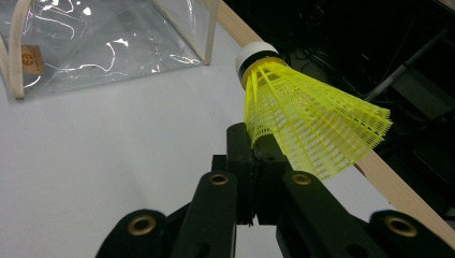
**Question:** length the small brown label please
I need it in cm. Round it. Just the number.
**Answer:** 3

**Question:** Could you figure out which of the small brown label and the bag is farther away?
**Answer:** bag

